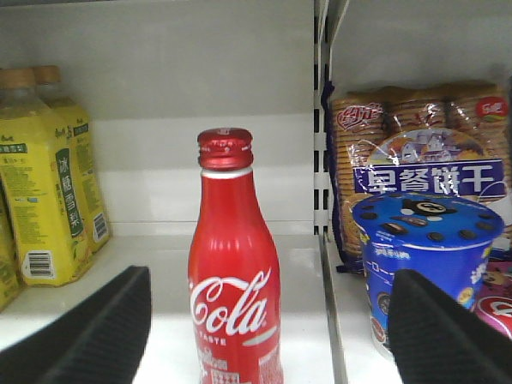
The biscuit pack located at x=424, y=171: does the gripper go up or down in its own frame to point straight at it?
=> down
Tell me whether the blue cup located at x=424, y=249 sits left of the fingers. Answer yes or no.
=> no
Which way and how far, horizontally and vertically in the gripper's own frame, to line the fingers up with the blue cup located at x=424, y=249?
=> 9.2 cm to the right and 5.4 cm down
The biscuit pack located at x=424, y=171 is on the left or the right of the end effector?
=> right
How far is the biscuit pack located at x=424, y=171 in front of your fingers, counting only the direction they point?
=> 28.1 cm
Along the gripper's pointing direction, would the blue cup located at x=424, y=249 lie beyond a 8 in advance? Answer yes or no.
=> no
